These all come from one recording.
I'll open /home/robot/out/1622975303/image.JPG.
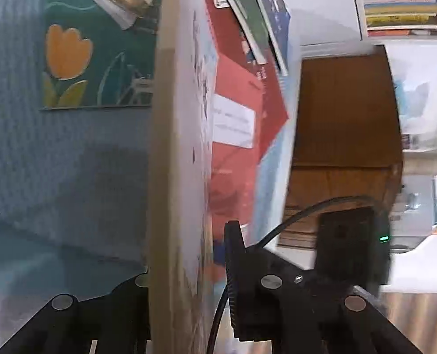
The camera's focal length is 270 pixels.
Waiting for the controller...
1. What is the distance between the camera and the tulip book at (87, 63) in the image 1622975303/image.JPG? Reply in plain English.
137 mm, roughly.
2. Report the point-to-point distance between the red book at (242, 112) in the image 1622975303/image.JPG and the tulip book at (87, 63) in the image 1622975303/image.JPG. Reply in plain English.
Roughly 188 mm.
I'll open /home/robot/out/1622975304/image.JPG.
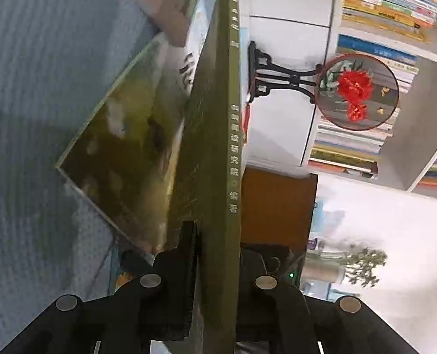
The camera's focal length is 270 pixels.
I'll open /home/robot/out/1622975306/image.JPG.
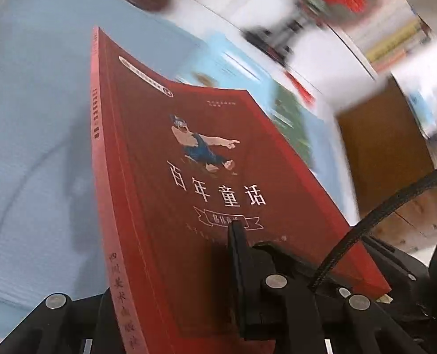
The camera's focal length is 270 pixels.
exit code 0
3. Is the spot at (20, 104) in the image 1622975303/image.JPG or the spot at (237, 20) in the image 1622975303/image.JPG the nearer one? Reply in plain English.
The spot at (20, 104) in the image 1622975303/image.JPG, it seems.
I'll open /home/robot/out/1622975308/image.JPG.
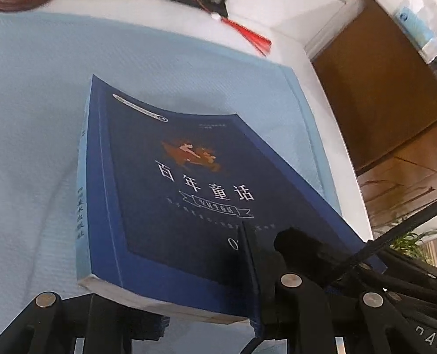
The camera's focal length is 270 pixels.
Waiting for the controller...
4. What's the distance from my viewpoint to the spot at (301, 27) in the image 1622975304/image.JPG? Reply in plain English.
Estimated at 481 mm.
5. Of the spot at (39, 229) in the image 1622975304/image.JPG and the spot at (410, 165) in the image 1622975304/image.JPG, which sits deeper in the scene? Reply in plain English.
I'd go with the spot at (410, 165) in the image 1622975304/image.JPG.
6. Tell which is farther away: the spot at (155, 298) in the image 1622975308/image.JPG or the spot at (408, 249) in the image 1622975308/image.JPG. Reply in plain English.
the spot at (408, 249) in the image 1622975308/image.JPG
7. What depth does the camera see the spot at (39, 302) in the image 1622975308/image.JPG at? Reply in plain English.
Roughly 64 mm from the viewpoint.
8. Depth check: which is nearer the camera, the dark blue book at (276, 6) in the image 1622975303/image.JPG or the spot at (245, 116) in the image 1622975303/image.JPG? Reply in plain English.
It looks like the spot at (245, 116) in the image 1622975303/image.JPG is nearer.
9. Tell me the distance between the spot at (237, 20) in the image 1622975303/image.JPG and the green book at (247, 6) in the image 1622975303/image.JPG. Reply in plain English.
43 mm or so.
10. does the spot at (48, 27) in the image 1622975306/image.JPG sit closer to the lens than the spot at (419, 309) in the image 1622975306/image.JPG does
no
